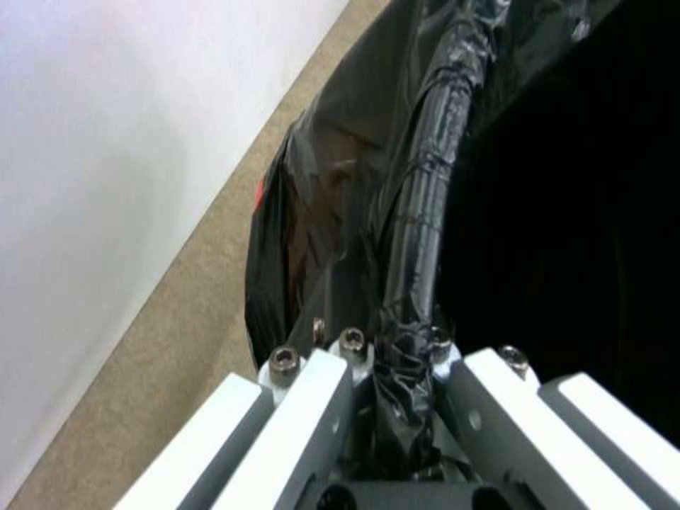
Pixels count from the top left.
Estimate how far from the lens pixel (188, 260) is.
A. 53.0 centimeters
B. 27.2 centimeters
A
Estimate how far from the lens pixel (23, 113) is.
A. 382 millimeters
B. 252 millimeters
B
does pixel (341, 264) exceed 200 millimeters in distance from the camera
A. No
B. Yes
A
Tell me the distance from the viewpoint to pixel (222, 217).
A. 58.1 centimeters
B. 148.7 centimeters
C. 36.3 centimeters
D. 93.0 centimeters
A
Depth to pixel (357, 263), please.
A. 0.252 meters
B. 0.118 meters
B
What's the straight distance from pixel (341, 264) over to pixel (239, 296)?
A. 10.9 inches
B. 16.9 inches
B
